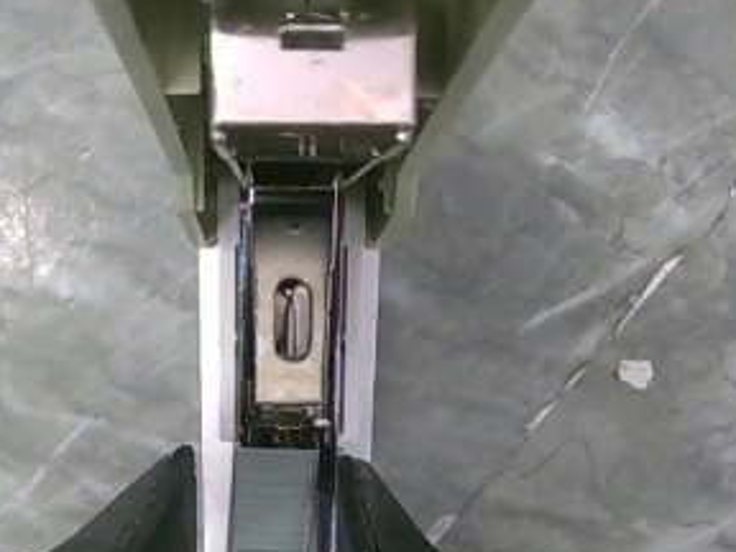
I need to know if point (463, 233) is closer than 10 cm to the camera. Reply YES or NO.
NO
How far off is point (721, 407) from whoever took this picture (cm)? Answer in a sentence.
I'd say 18.8 cm.
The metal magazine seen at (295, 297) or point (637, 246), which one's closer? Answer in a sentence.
Pretty sure it's the metal magazine seen at (295, 297).
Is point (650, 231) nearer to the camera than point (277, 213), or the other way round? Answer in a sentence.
Point (277, 213) is closest.
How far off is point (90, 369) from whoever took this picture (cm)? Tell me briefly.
Estimated at 17.6 cm.
